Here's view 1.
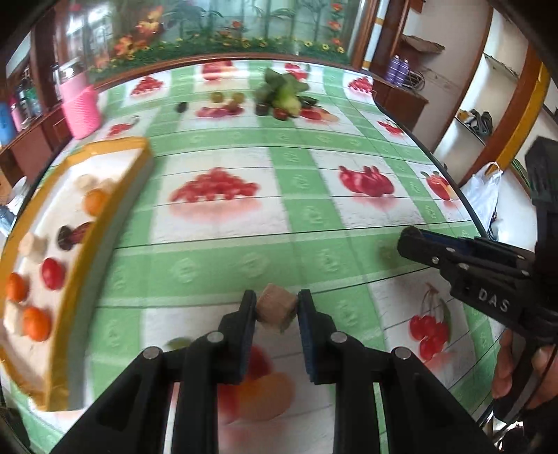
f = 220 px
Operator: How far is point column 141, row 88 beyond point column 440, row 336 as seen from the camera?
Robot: 20.2 centimetres
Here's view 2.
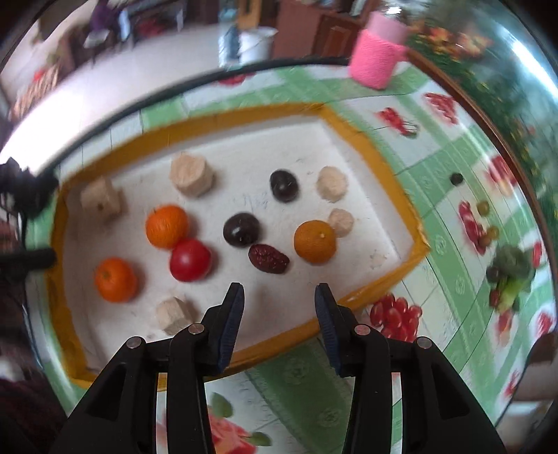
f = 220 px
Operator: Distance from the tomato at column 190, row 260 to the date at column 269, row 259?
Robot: 5.4 centimetres
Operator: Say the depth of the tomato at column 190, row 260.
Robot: 13.3 centimetres
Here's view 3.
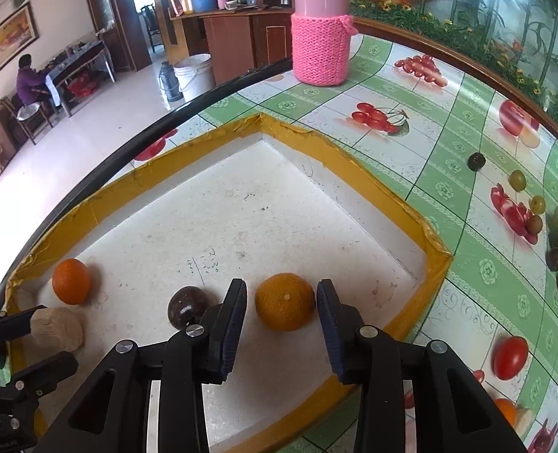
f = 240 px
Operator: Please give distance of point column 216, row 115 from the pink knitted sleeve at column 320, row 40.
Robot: 15.4 centimetres
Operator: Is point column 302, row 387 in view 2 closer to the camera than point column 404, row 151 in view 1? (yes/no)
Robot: yes
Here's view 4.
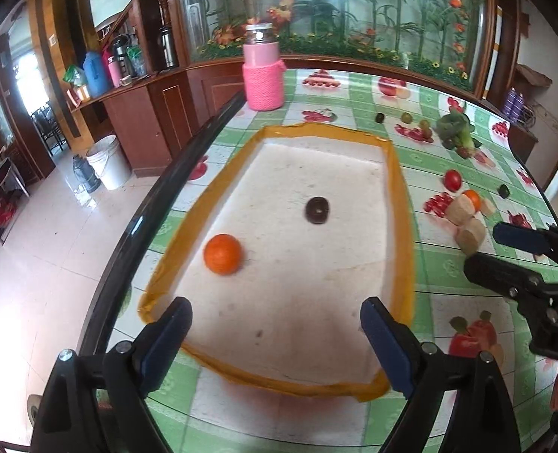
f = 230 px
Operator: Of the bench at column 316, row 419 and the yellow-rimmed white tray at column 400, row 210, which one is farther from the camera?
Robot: the yellow-rimmed white tray
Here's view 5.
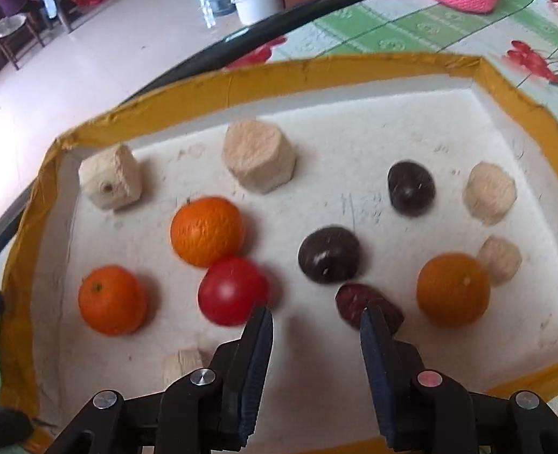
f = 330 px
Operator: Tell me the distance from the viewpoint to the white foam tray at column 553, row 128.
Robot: 12.0 centimetres
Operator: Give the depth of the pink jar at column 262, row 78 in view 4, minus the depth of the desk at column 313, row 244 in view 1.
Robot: 16.9 centimetres
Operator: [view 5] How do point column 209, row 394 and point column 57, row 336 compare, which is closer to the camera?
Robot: point column 209, row 394
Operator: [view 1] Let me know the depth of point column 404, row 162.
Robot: 31.3 centimetres
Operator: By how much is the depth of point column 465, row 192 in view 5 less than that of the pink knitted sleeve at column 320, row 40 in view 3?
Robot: 6.7 centimetres
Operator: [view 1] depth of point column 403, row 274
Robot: 18.8 centimetres
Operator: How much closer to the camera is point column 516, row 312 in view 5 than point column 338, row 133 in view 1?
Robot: 20.0 centimetres
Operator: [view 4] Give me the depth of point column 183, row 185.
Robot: 28.6 centimetres
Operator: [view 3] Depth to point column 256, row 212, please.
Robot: 17.2 centimetres
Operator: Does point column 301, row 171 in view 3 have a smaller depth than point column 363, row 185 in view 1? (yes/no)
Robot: yes
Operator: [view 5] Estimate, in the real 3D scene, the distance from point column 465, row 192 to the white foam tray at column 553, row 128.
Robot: 6.2 centimetres
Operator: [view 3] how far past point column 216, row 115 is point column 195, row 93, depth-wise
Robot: 125.0 centimetres
